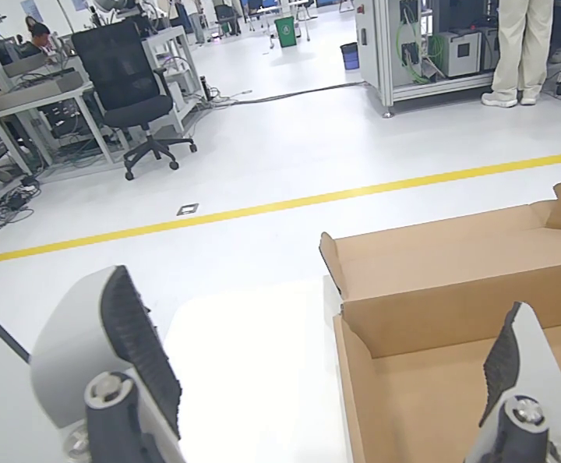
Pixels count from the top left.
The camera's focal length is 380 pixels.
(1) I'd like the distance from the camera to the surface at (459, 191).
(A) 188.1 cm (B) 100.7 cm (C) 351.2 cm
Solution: (A)
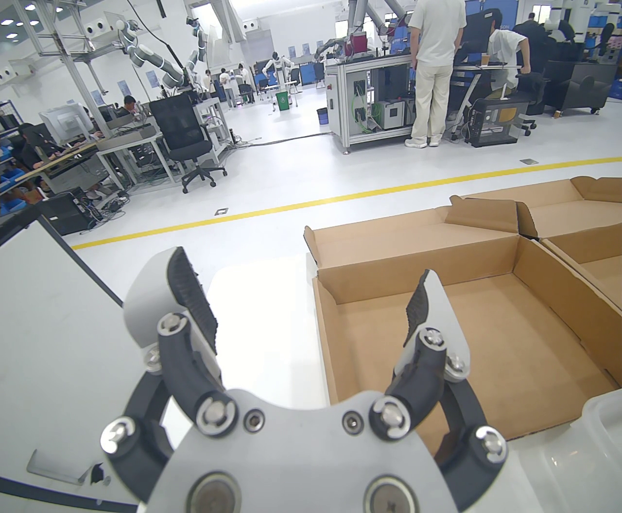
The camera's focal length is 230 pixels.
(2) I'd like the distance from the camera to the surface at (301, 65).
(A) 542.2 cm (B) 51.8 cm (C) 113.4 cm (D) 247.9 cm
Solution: (A)
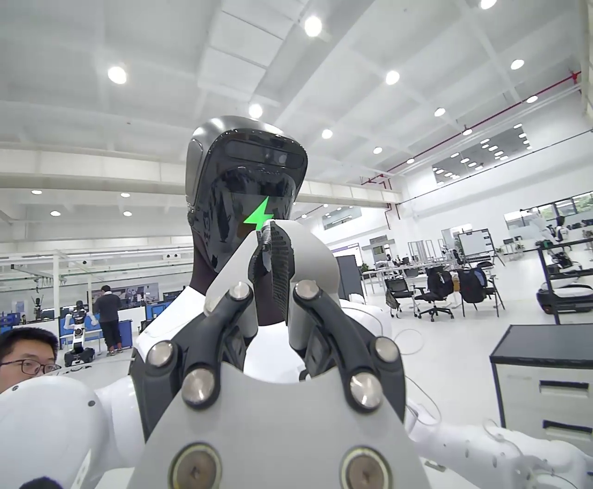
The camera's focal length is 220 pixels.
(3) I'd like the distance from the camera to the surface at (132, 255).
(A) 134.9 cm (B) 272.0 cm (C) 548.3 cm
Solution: (C)
